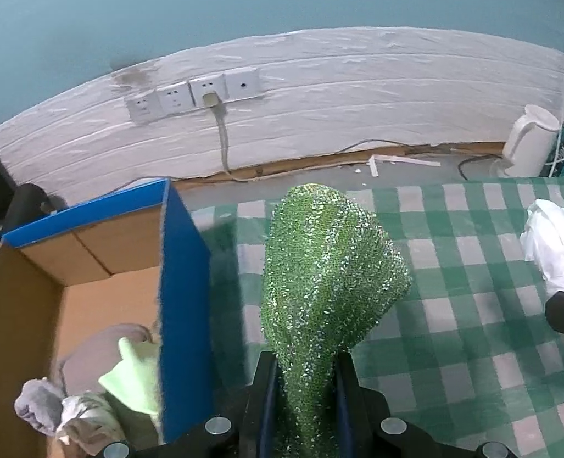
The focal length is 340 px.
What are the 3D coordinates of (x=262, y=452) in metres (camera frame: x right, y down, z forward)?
(-0.005, 0.053, 0.068)

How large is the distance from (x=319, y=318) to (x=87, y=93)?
0.869m

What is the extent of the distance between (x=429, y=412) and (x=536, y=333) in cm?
15.4

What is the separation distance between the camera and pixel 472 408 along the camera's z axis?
0.229m

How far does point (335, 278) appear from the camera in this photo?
0.367 ft

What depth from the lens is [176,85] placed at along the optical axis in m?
0.741

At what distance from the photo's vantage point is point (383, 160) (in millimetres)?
958

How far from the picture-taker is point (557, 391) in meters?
0.218

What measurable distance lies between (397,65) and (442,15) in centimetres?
18.6

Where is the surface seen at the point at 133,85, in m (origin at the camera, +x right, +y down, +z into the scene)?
(-0.362, -0.359, 0.720)

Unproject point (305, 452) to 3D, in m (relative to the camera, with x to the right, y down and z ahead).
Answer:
(0.007, 0.072, 0.092)

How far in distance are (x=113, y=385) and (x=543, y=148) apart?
106.6cm

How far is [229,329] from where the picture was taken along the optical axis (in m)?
0.286

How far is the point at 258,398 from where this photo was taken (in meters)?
0.086

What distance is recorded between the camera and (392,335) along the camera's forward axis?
0.281 m

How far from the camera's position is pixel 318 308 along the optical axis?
10.7 centimetres

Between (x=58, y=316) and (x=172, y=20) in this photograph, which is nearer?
(x=58, y=316)

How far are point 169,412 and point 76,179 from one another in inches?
37.86

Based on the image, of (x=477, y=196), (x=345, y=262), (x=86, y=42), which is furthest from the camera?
(x=86, y=42)

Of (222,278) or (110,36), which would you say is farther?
(110,36)

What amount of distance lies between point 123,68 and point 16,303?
619mm

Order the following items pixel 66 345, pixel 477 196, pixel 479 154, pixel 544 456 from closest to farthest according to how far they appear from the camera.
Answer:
pixel 544 456
pixel 66 345
pixel 477 196
pixel 479 154

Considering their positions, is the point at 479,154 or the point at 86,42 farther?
the point at 479,154
